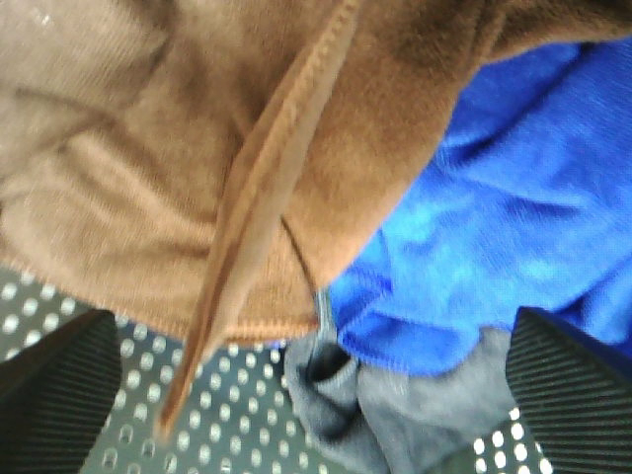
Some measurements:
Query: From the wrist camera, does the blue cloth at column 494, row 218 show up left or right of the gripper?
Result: Right
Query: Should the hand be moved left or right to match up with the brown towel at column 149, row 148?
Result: Left
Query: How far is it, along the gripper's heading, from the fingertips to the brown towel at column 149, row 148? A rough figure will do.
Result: 7cm
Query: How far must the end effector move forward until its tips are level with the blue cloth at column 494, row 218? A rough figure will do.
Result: 5cm
